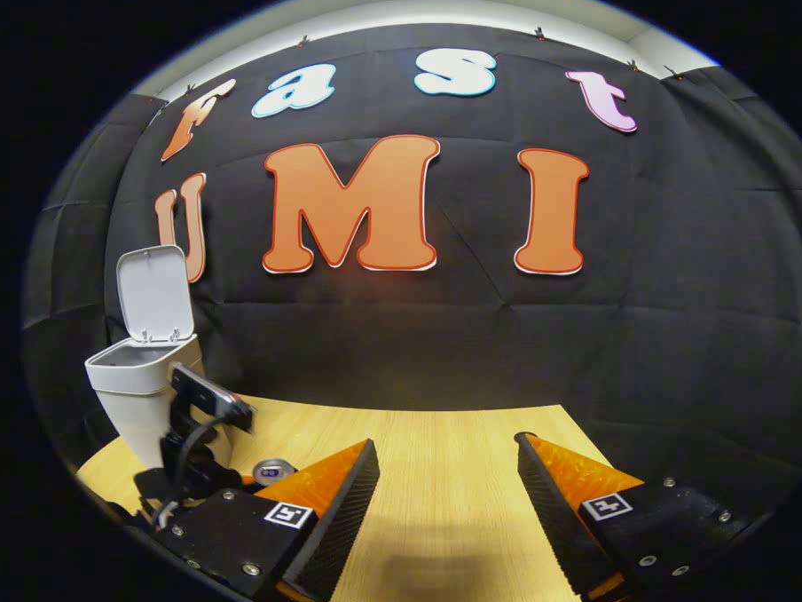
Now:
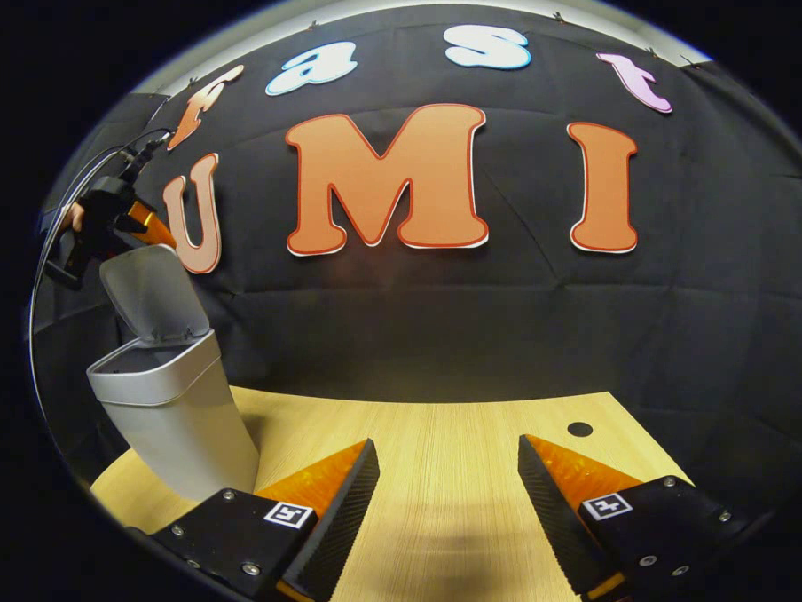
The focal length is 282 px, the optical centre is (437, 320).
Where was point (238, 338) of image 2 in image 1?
[217, 344]
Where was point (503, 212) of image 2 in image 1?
[451, 238]
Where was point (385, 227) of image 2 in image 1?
[346, 251]
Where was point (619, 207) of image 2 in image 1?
[565, 231]
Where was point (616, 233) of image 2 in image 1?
[558, 257]
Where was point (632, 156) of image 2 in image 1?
[582, 180]
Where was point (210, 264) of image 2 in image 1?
[195, 275]
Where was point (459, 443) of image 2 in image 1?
[408, 446]
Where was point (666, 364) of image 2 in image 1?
[619, 378]
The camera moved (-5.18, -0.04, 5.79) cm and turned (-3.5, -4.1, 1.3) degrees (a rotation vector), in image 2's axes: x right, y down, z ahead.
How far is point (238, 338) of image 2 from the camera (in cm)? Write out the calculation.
Same point in image 1: (217, 344)
Lens distortion: too large to triangulate
Estimated depth ≈ 53.1 cm
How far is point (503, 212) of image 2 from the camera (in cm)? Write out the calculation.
Same point in image 1: (451, 238)
Lens distortion: too large to triangulate
Estimated depth ≈ 42.3 cm
